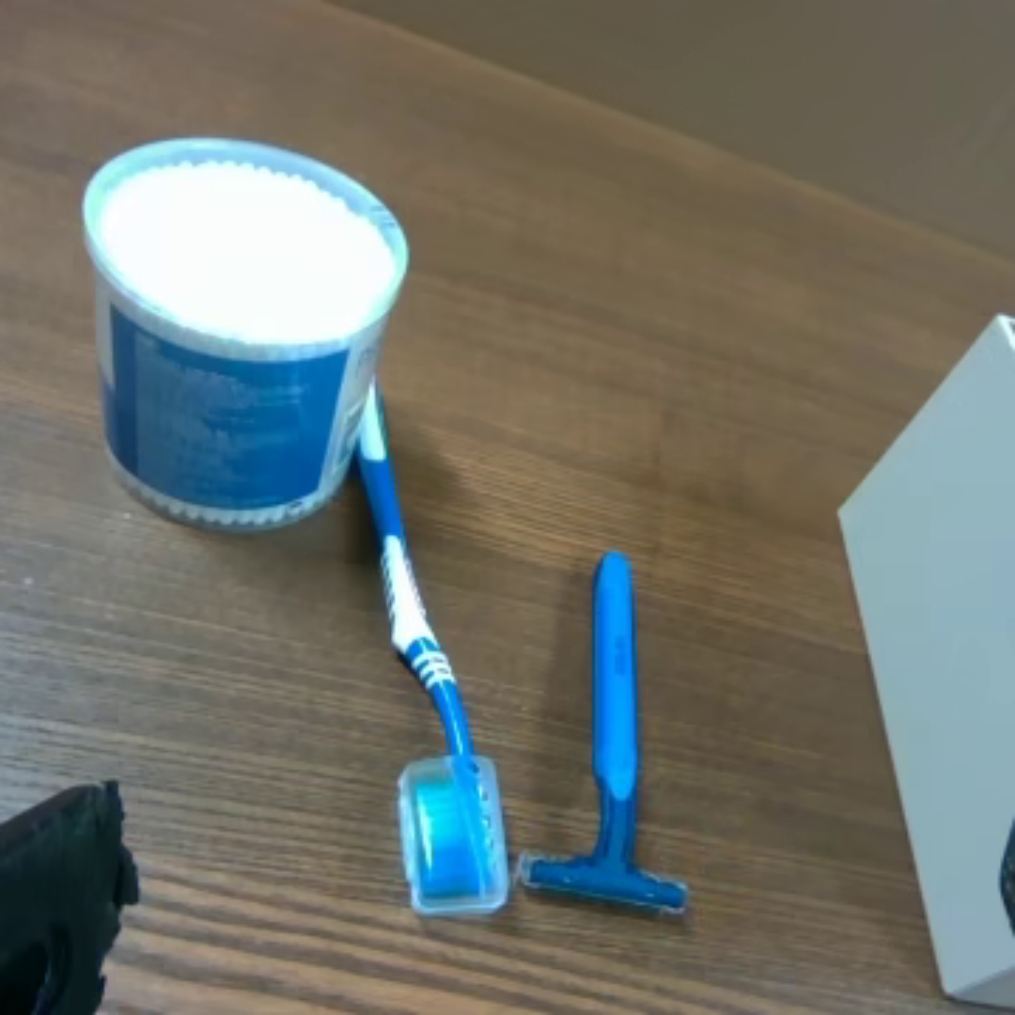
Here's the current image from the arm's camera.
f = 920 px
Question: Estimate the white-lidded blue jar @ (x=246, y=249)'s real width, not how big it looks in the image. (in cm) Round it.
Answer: 7 cm

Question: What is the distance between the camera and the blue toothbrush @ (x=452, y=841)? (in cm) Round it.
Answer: 22 cm

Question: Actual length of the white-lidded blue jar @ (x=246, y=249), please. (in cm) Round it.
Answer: 11 cm

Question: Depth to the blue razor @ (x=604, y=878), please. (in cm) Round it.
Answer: 23 cm

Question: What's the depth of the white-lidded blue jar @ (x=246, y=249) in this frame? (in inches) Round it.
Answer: 9 in

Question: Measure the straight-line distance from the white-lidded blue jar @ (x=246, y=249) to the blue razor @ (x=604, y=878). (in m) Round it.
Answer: 0.18 m

